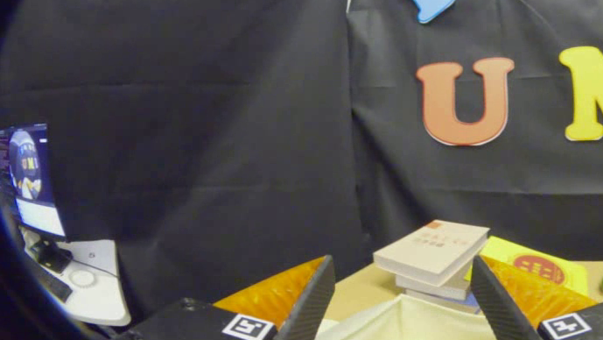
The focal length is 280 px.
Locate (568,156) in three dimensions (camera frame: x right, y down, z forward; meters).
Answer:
(0.702, -0.016, 0.506)

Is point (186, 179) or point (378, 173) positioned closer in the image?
point (186, 179)

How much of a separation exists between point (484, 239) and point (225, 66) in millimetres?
929

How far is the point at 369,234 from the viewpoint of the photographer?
111.6 centimetres

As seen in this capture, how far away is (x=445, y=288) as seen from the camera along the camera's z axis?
44.3cm

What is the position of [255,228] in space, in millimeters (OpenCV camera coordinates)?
(-166, 223, 935)

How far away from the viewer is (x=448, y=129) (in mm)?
802

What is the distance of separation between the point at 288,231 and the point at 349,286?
406mm

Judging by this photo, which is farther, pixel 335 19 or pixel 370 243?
pixel 370 243

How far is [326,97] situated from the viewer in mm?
1012

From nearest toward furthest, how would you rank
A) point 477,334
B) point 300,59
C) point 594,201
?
point 477,334 < point 594,201 < point 300,59

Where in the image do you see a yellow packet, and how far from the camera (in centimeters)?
(534, 262), 39.9 centimeters

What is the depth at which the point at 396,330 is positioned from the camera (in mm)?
315

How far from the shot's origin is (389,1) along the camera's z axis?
0.925 m

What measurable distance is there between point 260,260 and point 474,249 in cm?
69.2

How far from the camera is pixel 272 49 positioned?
2.936 ft

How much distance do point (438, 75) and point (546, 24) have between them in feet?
1.394

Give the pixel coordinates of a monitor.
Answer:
[28,177]

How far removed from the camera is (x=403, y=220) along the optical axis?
0.995 meters
